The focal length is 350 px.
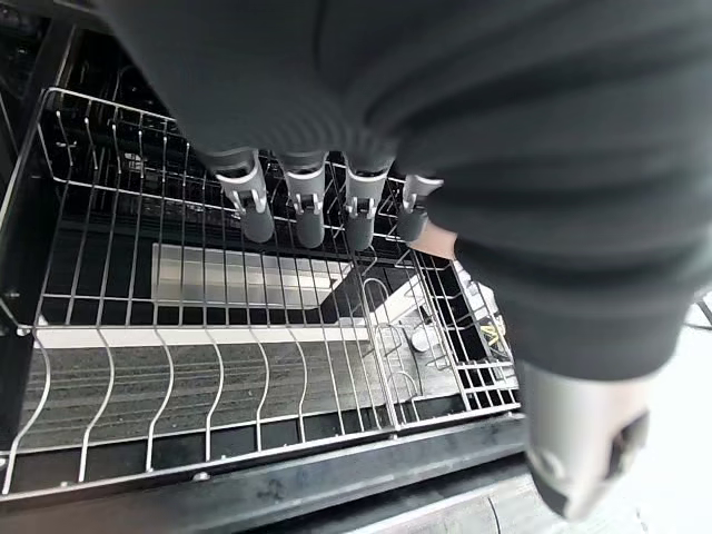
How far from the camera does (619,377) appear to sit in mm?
70

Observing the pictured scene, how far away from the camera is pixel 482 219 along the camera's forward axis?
0.217ft

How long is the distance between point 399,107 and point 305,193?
0.093 metres

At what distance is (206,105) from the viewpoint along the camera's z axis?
7.5 cm

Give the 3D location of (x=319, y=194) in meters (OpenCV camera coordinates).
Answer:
(-0.020, -0.042, 0.155)

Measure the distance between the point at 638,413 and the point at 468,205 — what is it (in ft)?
0.183

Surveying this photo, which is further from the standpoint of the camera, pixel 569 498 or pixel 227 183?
pixel 227 183

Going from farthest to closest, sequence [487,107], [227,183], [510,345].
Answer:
[227,183]
[510,345]
[487,107]

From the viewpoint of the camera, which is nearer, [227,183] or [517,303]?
[517,303]

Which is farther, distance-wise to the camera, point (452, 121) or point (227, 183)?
point (227, 183)

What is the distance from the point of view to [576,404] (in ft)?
0.246

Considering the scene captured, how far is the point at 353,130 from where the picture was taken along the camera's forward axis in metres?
0.075

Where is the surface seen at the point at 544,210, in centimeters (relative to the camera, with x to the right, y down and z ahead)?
(3.1, -1.3, 6.0)

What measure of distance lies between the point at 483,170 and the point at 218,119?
6.0 cm

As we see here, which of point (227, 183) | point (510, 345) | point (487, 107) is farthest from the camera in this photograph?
point (227, 183)

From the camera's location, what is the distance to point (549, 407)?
0.078 meters

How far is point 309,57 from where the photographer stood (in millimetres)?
61

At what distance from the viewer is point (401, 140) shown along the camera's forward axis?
2.70 inches

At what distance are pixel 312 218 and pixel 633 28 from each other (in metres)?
0.133

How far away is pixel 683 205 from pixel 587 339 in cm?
2.8

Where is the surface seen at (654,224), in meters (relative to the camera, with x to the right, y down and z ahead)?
(0.046, -0.010, 0.055)

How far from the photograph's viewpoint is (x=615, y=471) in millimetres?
75
